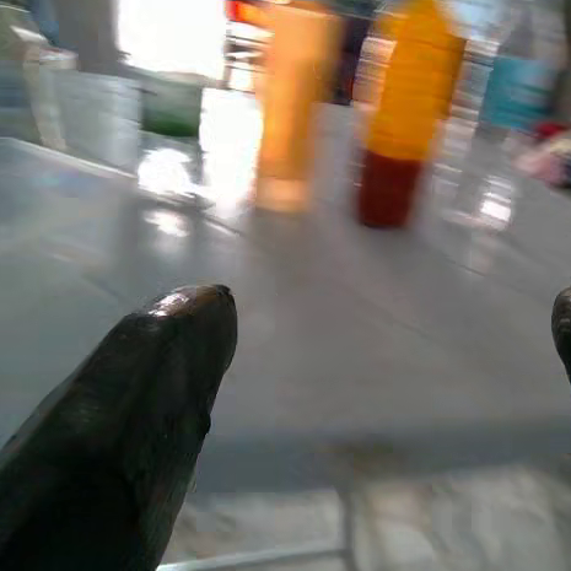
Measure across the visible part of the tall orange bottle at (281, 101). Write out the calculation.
Physical size ≈ 4.6 cm
Opposite edges: (260, 100), (320, 105)
Size in pixels = √((320 − 260)² + (105 − 100)²) = 60 px
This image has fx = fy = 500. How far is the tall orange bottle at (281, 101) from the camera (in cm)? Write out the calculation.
Depth = focal length × physical size / size in pixels = 500 × 4.6 / 60 = 38.3 cm
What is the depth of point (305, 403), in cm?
22.1
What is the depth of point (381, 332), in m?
0.28
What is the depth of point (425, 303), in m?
0.32
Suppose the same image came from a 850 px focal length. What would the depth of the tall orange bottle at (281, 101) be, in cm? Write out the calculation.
Depth = focal length × physical size / size in pixels = 850 × 4.6 / 60 = 65.2 cm
